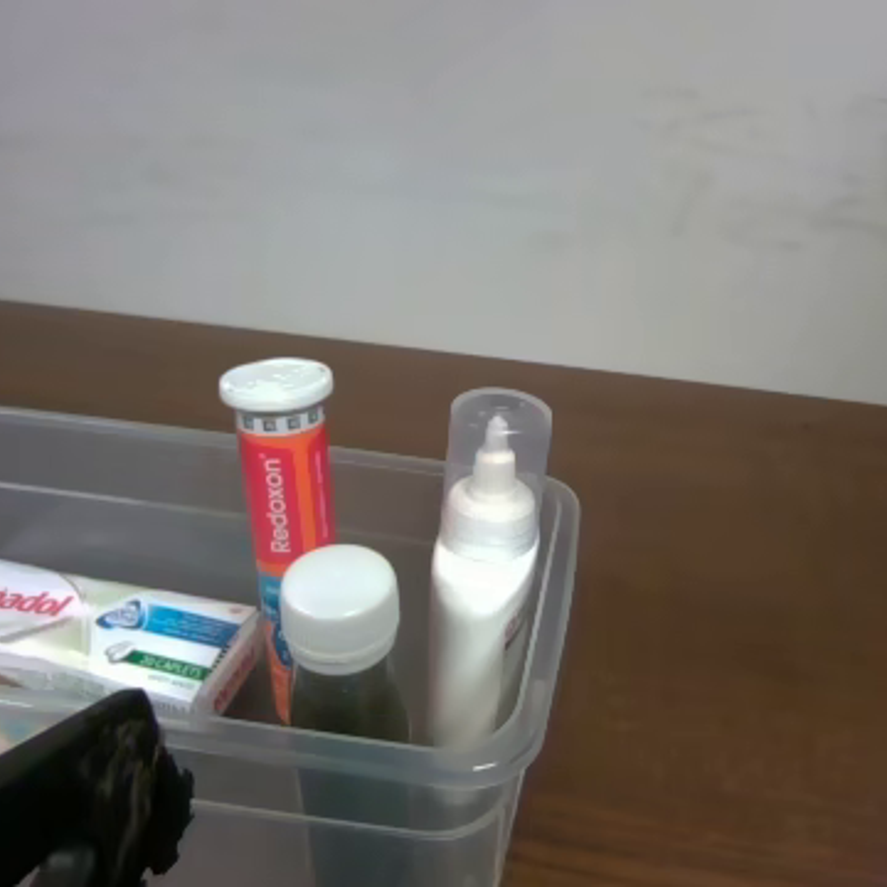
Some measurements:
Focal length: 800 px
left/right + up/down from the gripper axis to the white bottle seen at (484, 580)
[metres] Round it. left 0.02 / down 0.06
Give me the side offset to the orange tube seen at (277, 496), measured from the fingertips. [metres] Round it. left 0.09
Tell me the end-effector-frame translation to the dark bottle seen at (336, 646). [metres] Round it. left 0.05 / down 0.06 / forward 0.09
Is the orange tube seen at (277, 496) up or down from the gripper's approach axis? down
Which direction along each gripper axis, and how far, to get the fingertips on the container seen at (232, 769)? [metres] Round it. left 0.07 / down 0.08 / forward 0.07
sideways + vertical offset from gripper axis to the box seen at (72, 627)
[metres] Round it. left 0.18 / down 0.11
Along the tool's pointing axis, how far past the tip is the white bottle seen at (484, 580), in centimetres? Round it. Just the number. 13
